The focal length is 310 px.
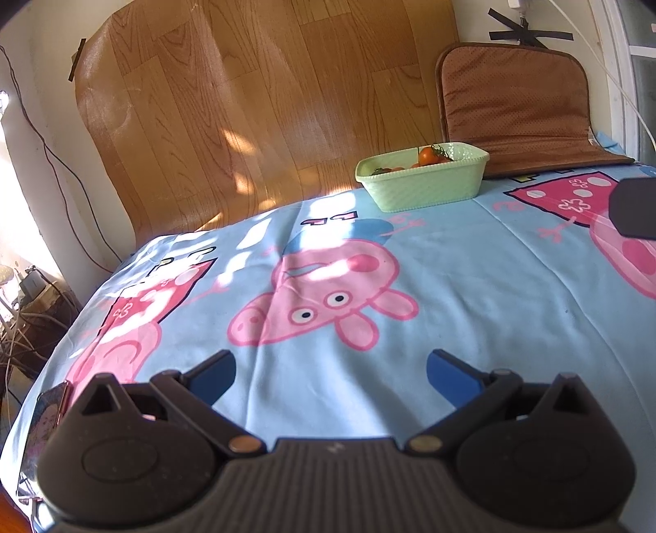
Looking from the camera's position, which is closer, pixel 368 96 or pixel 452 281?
pixel 452 281

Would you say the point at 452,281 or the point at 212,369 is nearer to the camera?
the point at 212,369

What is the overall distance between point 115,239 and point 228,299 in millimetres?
543

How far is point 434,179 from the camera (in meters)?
0.330

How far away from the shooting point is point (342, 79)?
1.429 feet

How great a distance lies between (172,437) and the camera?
0.185ft

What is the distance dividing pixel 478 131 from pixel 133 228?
2.513ft

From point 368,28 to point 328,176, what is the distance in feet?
0.953

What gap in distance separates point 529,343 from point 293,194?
1.597ft

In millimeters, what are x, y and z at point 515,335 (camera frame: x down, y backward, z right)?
(34, -167, 114)

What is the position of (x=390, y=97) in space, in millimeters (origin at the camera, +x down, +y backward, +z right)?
(-324, -462, 96)

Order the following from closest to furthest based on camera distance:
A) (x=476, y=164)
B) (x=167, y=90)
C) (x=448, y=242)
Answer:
(x=448, y=242)
(x=476, y=164)
(x=167, y=90)

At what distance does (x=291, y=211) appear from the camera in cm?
47.4

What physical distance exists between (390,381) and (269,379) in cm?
8.1

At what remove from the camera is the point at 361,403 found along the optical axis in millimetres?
164

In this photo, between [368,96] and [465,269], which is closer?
[465,269]

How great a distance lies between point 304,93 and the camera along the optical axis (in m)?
0.451

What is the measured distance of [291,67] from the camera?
42.0 cm

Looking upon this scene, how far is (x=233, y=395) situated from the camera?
0.624 ft

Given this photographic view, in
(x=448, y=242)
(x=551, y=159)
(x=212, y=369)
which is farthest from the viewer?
(x=551, y=159)

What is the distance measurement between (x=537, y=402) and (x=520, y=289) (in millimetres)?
151

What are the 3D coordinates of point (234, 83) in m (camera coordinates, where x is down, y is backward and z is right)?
(-0.353, -0.437, -0.179)

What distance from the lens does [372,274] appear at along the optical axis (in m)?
0.266
